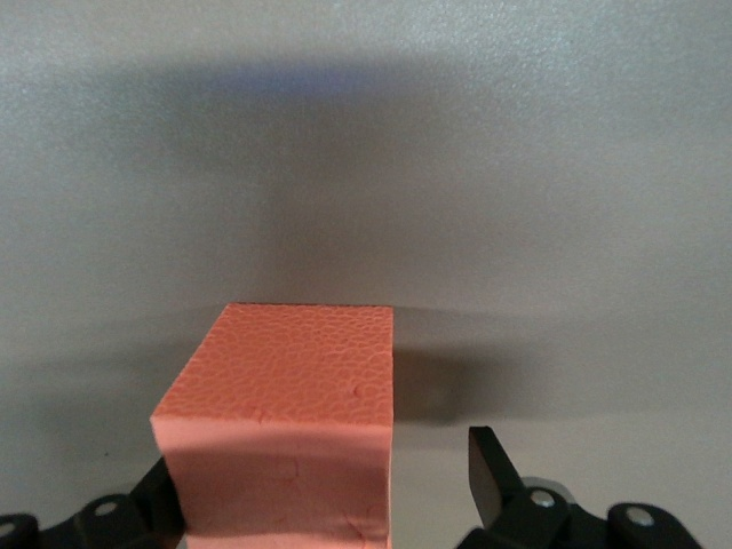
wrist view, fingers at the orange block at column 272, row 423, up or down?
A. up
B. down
A.
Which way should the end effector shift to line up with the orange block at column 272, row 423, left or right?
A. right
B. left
B.
